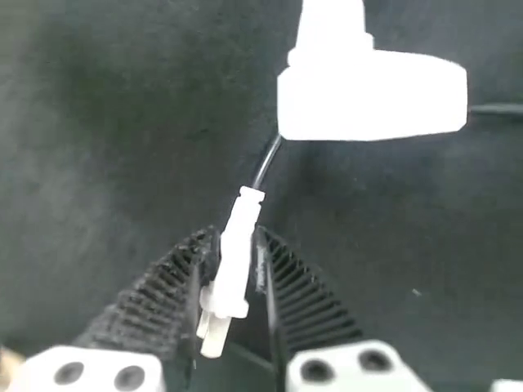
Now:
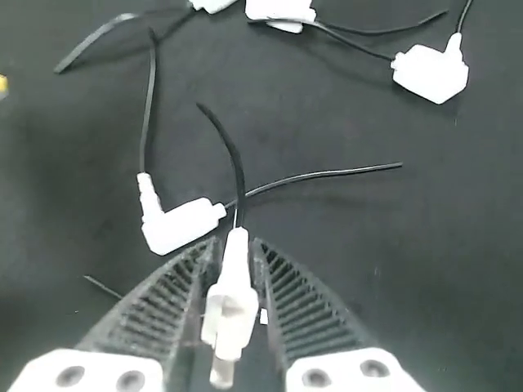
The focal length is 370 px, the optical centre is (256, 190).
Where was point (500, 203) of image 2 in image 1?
out of view
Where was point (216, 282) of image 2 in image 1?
moved
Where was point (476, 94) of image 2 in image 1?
out of view
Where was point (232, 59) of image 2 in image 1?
out of view
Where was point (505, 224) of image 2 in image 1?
out of view
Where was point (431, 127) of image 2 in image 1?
out of view
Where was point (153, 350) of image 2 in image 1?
on the gripper
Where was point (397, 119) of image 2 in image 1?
out of view
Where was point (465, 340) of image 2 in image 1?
out of view
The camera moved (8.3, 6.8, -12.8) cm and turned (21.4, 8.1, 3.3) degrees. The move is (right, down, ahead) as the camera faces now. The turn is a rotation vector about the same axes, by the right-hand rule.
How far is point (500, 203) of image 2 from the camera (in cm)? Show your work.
Match in image 1: out of view, so can't triangulate
Estimated depth ≈ 28.3 cm
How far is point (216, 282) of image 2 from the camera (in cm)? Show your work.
Match in image 1: it moved, so can't triangulate
Estimated depth ≈ 12.1 cm
